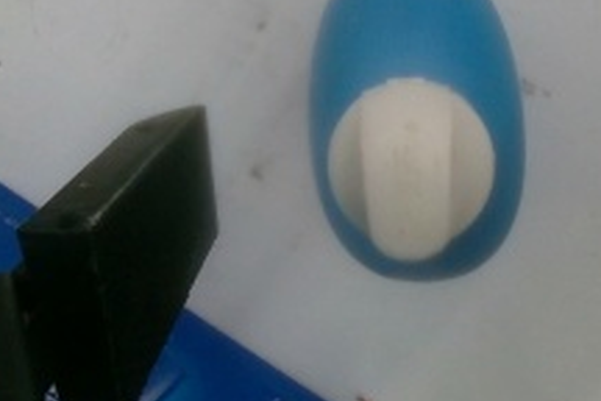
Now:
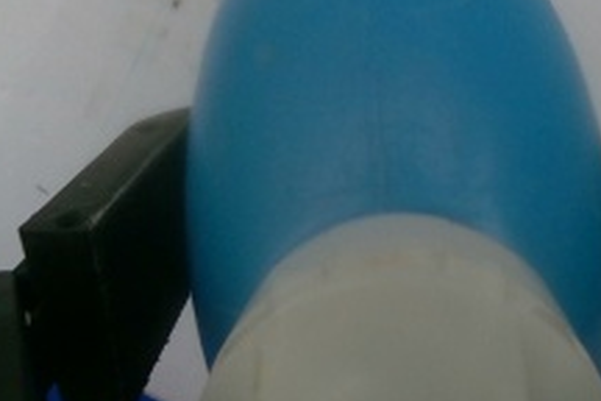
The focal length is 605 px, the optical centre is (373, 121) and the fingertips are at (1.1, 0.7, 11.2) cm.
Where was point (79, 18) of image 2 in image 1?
[190, 34]
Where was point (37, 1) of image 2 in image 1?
[161, 21]
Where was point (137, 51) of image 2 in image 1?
[231, 59]
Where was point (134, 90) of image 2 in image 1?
[227, 88]
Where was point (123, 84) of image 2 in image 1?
[219, 83]
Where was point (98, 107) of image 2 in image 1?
[200, 99]
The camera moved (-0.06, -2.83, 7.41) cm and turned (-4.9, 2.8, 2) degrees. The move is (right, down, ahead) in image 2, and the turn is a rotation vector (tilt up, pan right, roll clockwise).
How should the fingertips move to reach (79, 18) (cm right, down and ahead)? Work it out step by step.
Same point in image 1: (190, 34)
Lens distortion: small
Corrected for the turn = (190, 34) rotated by (4.9, -2.8, -2) degrees = (150, -14)
Parallax in x = 150 - 79 = 71 px
Pixels from centre = 150 - 373 = -223 px
Depth = (focal length * move right - pixels from centre * move ahead) / parallax = (605 * (-0.06) - (-223) * 7.41) / 71 = (-36.3 - (-1652.43)) / 71 = 1616.13 / 71 = 22.8 cm
Right of the camera = (x - centre x) * depth / focal length = (79 - 373) * 22.8 / 605 = -11.1 cm
Down from the camera = (y - centre y) * depth / focal length = (18 - 121) * 22.8 / 605 = -3.9 cm
From the fingertips = (right, down, depth) - fingertips = (-11.1, -3.9, 22.8) - (1.1, 0.7, 11.2) = (-12.2, -4.6, 11.6) cm
If I closed now, would that point be between the fingertips? no
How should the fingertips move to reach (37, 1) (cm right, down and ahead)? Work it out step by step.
Same point in image 1: (161, 21)
Lens distortion: small
Corrected for the turn = (161, 21) rotated by (4.9, -2.8, -2) degrees = (119, -27)
Parallax in x = 119 - 37 = 82 px
Pixels from centre = 119 - 373 = -254 px
Depth = (focal length * move right - pixels from centre * move ahead) / parallax = (605 * (-0.06) - (-254) * 7.41) / 82 = (-36.3 - (-1882.14)) / 82 = 1845.84 / 82 = 22.5 cm
Right of the camera = (x - centre x) * depth / focal length = (37 - 373) * 22.5 / 605 = -12.5 cm
Down from the camera = (y - centre y) * depth / focal length = (1 - 121) * 22.5 / 605 = -4.5 cm
From the fingertips = (right, down, depth) - fingertips = (-12.5, -4.5, 22.5) - (1.1, 0.7, 11.2) = (-13.6, -5.2, 11.3) cm
If I closed now, would that point be between the fingertips? no
